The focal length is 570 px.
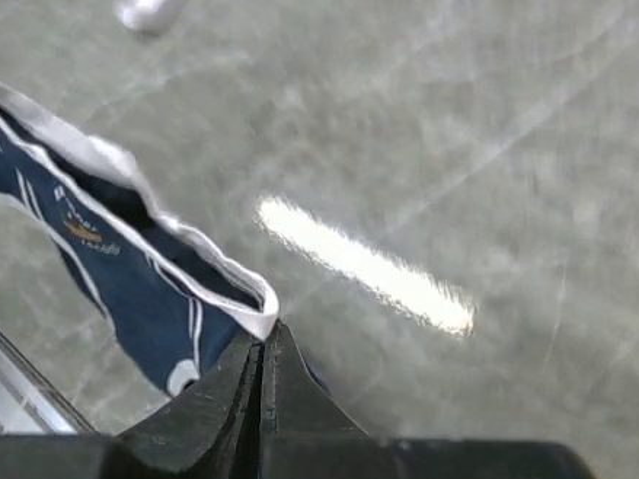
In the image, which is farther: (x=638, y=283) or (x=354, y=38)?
(x=354, y=38)

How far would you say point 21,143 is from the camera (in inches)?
9.75

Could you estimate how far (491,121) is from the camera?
0.387m

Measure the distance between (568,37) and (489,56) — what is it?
50 mm

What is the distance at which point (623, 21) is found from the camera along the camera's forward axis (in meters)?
0.381

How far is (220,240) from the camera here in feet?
1.393

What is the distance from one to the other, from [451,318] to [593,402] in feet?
0.285

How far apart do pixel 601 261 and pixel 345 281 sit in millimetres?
152

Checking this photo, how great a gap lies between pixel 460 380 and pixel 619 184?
0.485 feet

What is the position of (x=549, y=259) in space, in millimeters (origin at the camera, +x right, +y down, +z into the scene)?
(134, 12, 342)

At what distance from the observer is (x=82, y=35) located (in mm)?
573

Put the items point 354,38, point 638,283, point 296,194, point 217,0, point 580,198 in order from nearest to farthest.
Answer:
1. point 638,283
2. point 580,198
3. point 296,194
4. point 354,38
5. point 217,0

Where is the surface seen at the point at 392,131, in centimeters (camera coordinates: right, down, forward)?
(5.1, -7.5, 41.0)

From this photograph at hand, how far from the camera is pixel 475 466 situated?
3.3 cm

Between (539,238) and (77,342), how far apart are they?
344 millimetres

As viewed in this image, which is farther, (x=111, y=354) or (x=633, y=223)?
(x=111, y=354)

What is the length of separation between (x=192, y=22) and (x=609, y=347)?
0.427m

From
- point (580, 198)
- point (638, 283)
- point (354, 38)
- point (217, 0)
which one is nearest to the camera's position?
point (638, 283)

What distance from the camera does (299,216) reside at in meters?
0.410

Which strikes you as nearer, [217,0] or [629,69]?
[629,69]

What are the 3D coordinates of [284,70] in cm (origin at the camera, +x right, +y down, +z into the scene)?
(-2.8, -13.5, 46.3)

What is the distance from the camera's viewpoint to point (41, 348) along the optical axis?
449 mm

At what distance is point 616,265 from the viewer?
329 mm
